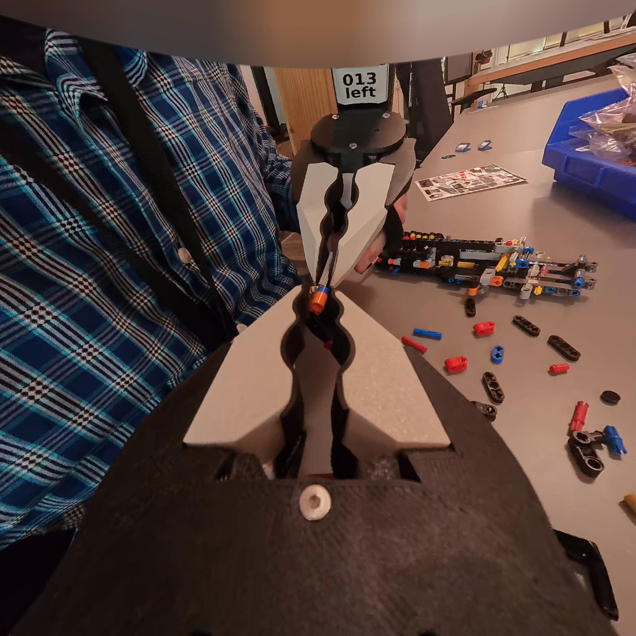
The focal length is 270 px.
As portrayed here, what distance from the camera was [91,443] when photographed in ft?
0.455

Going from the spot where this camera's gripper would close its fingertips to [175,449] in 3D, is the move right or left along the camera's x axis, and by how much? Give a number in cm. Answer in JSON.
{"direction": "left", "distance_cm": 3.3}

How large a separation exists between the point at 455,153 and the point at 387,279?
619mm

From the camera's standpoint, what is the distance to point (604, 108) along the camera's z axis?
36.6 centimetres

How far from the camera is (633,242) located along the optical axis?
27.1cm

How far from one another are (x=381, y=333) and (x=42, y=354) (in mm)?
147

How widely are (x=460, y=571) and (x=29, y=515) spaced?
196 mm

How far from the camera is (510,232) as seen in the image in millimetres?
343

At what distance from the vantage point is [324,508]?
0.052 metres

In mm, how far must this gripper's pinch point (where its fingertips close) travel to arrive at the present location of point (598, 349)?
208

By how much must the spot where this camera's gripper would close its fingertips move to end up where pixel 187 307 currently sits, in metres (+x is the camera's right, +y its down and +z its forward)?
(-0.092, 0.008, 0.035)

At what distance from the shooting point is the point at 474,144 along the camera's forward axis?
2.438 ft

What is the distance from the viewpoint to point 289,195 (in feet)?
1.180

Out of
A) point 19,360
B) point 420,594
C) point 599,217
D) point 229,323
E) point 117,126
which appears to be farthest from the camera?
point 599,217

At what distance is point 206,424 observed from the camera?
67mm

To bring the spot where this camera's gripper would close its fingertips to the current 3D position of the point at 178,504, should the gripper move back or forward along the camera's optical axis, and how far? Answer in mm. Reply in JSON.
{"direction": "back", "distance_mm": 104}

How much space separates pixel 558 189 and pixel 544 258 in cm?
22.5

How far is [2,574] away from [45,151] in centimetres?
23.5

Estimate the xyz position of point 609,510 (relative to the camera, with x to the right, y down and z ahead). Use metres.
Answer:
(0.139, 0.092, 0.128)

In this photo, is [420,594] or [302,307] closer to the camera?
[420,594]

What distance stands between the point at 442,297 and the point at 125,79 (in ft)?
0.966

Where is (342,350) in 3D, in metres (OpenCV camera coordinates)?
(0.009, 0.012, 0.103)

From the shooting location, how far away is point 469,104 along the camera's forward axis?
1.577 meters

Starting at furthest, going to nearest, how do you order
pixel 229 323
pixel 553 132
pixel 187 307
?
1. pixel 553 132
2. pixel 229 323
3. pixel 187 307

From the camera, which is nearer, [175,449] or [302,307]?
[175,449]

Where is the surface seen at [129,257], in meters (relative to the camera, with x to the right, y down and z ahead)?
(-0.106, -0.034, 0.150)

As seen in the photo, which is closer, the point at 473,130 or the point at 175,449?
the point at 175,449
